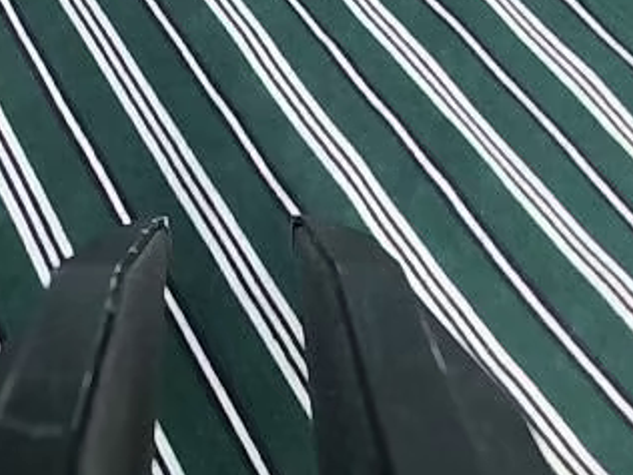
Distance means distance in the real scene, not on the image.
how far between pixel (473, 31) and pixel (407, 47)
0.022 meters
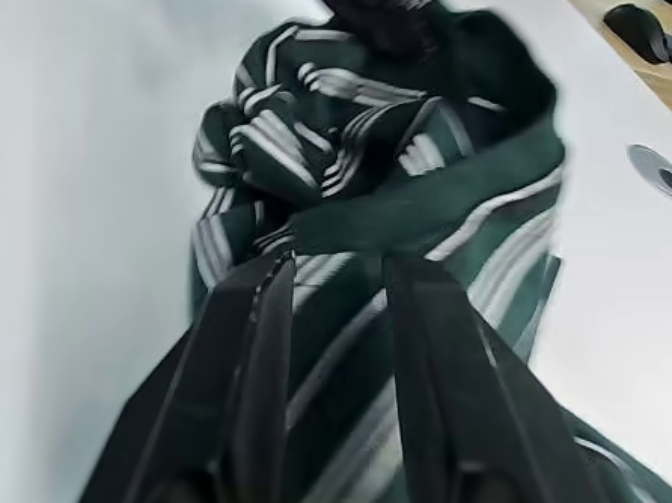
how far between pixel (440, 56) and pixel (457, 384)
0.128 meters
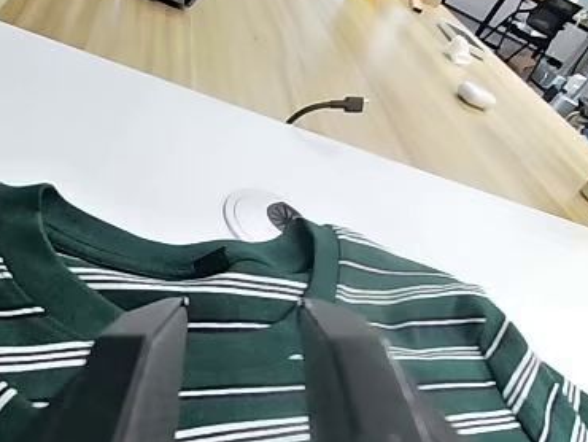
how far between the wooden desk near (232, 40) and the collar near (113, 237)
0.320 meters
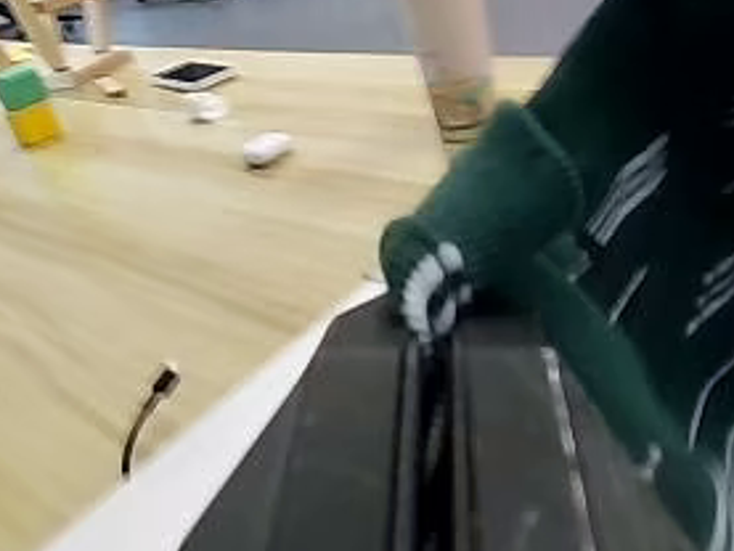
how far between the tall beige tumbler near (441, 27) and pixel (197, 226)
0.266 meters
